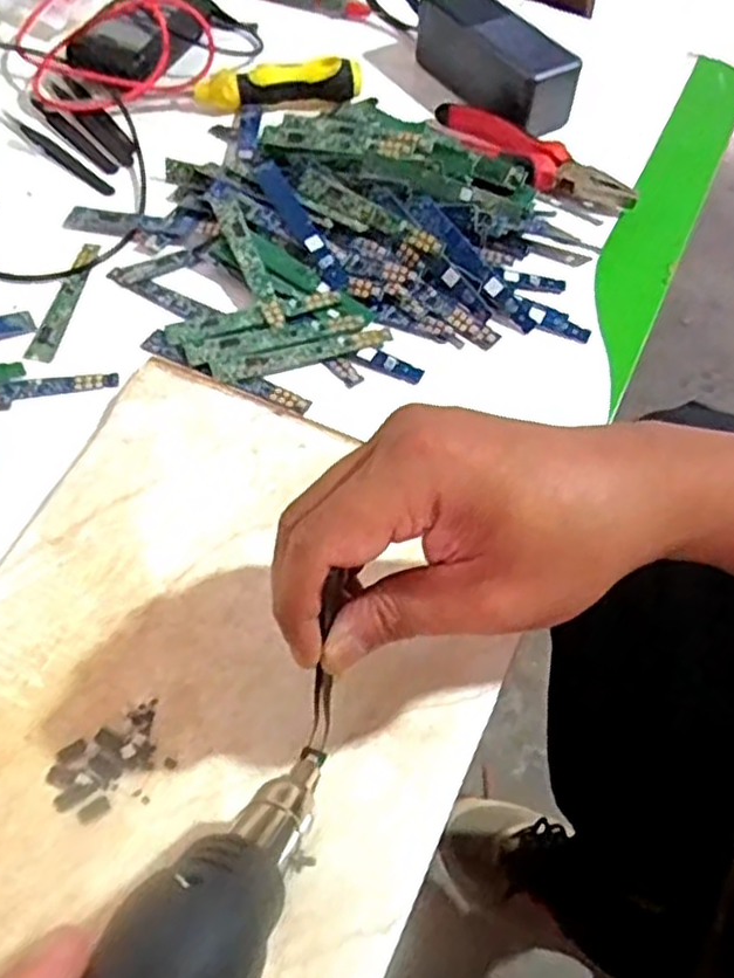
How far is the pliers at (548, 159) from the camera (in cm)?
55.9
